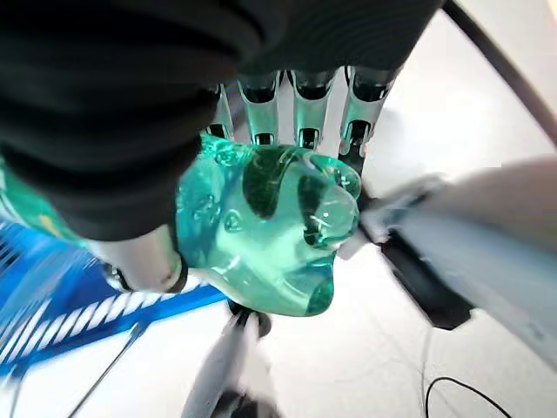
Let me know the depth of the point at column 203, row 267. In centimeters, please.
Answer:
~10.4 centimeters
Distance of the point at column 270, row 309 relative to the point at column 203, row 267, in centimeters?
Answer:
~3.1 centimeters
Which is the more distant of the point at column 204, row 198 and the point at column 110, row 240?
Answer:
the point at column 204, row 198
Quick one: the point at column 248, row 231 nearer the lens than the point at column 305, row 137?
Answer:
yes
